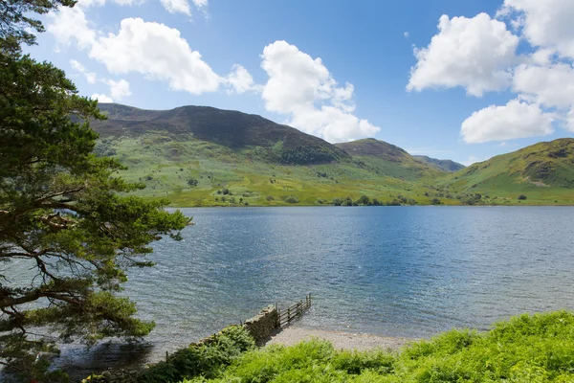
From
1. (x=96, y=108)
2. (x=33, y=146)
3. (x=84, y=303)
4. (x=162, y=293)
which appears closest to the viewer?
(x=33, y=146)

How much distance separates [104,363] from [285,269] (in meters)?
42.6

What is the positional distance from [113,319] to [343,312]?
2824 centimetres

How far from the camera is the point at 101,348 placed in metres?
32.2

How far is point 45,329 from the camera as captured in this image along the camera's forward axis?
35500 mm

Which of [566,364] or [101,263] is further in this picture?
[101,263]

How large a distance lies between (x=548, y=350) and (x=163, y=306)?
137 ft

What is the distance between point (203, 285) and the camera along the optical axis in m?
55.8

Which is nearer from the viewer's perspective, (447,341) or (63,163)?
(63,163)

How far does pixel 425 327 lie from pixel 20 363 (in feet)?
123

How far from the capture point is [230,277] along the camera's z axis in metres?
62.0

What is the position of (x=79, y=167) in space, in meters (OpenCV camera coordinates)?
(-11.07, -1.30, 18.02)

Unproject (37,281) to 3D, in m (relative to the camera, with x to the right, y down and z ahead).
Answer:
(-39.98, 14.50, 54.09)

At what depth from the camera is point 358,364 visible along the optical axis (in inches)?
754

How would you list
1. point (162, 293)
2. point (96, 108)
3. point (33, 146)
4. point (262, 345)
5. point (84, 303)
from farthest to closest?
point (162, 293) → point (262, 345) → point (84, 303) → point (96, 108) → point (33, 146)

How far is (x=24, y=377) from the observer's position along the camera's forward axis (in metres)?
22.5

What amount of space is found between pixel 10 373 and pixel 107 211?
684 inches

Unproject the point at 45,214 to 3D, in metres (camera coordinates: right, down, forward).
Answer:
(-16.29, 1.58, 22.73)

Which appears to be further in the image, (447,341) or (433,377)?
(447,341)

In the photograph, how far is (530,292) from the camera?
166 feet

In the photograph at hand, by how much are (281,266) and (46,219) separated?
177 feet

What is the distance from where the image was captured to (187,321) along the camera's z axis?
3994cm

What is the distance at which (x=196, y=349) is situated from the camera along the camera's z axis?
23.5m
